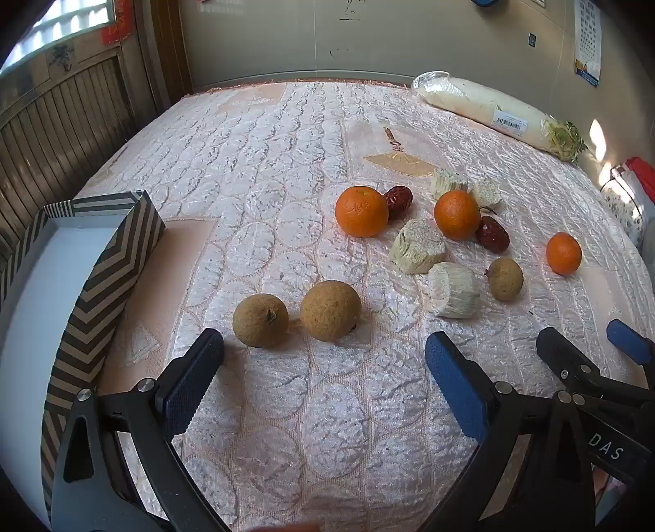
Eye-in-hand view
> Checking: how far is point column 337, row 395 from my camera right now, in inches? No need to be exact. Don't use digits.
four inches
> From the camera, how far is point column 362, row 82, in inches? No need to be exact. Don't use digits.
sixteen inches
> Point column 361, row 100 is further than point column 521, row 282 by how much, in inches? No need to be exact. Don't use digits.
eight inches
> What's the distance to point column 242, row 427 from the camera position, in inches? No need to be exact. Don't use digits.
four inches
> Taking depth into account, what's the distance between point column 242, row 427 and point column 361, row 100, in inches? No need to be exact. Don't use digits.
sixteen inches
